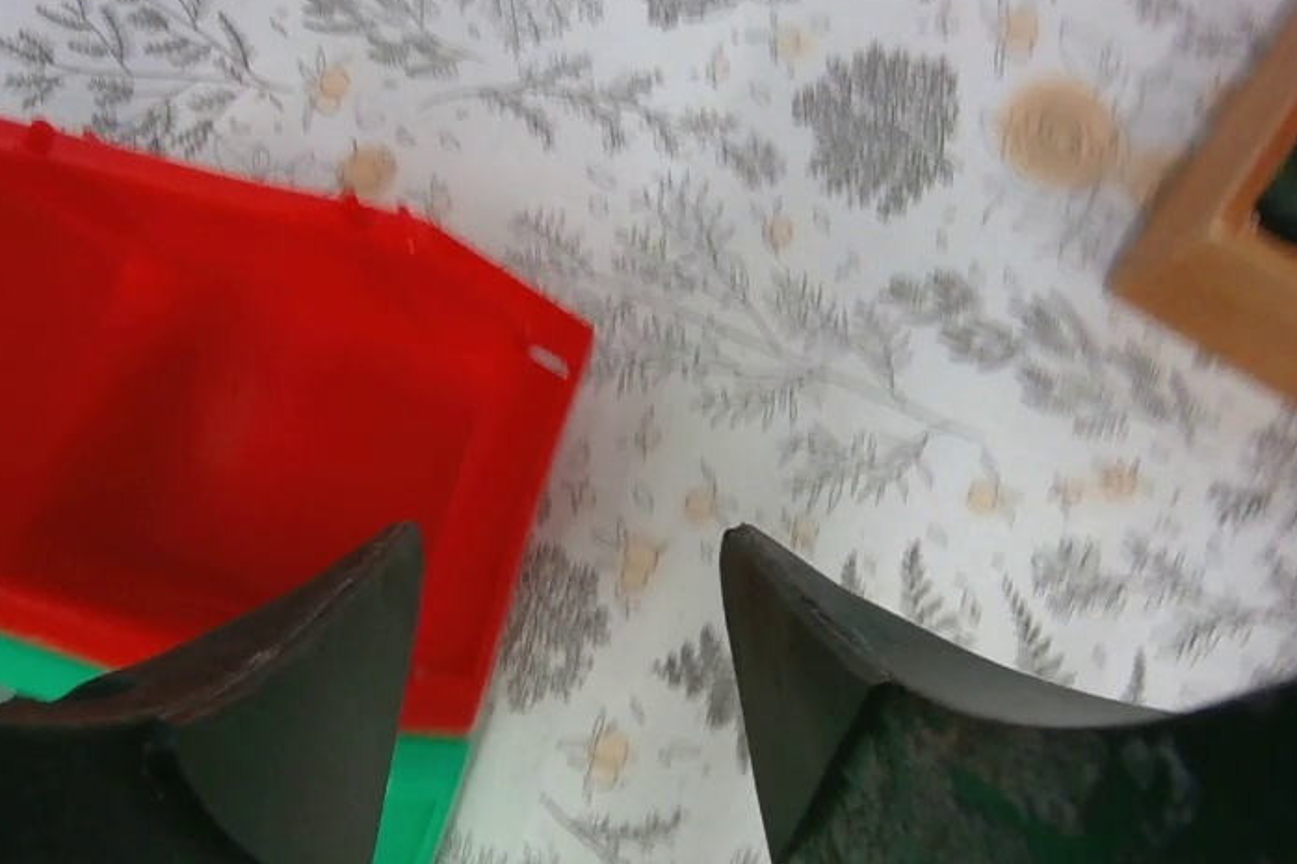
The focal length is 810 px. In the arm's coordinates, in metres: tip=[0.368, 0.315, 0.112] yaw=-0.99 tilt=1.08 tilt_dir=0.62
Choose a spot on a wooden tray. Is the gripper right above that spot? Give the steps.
Wooden tray: pixel (1231, 285)
Going straight down, the gripper lands at: (601, 568)
Gap right in the image ≈ 0.179 m
Gap up in the image ≈ 0.075 m
Image right, in the arm's axes = (cos(yaw), sin(yaw)) = (cos(-0.99), sin(-0.99)) = (0.549, -0.836)
Image up, in the arm's axes = (-sin(yaw), cos(yaw)) = (0.836, 0.549)
Move = gap right × image right + gap up × image up = 0.179 × (0.549, -0.836) + 0.075 × (0.836, 0.549) = (0.161, -0.108) m
Target = tip + move = (0.368, 0.315) + (0.161, -0.108) = (0.529, 0.207) m
Distance to move = √(0.161² + (-0.108)²) = 0.194 m
Lined up (within 0.02 m)? 0.194 ≥ 0.02, so no
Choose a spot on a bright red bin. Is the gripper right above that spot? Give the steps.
Bright red bin: pixel (170, 368)
Going straight down, the gripper lands at: (601, 568)
Gap right in the image ≈ -0.147 m
Gap up in the image ≈ 0.069 m
Image right, in the arm's axes = (cos(yaw), sin(yaw)) = (cos(-0.99), sin(-0.99)) = (0.549, -0.836)
Image up, in the arm's axes = (-sin(yaw), cos(yaw)) = (0.836, 0.549)
Move = gap right × image right + gap up × image up = -0.147 × (0.549, -0.836) + 0.069 × (0.836, 0.549) = (-0.023, 0.161) m
Target = tip + move = (0.368, 0.315) + (-0.023, 0.161) = (0.345, 0.476) m
Distance to move = √((-0.023)² + 0.161²) = 0.163 m
Lined up (within 0.02 m)? 0.163 ≥ 0.02, so no
